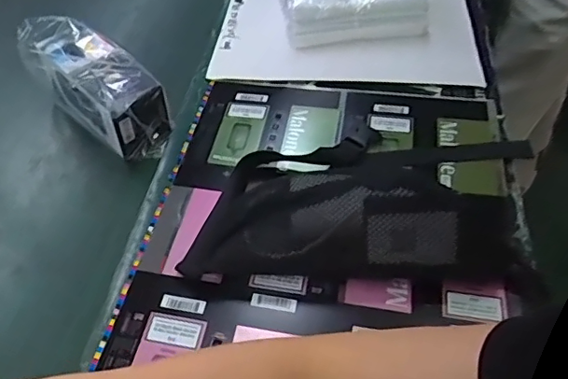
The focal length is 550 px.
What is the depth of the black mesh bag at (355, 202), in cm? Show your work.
Opposite edges: (183, 258), (516, 256)
Actual size ≈ 34.1 cm
Size in pixels = √((516 - 183)² + (258 - 256)²) = 333 px
Depth = focal length × actual size / size in pixels = 550 × 34.1 / 333 = 56.3 cm
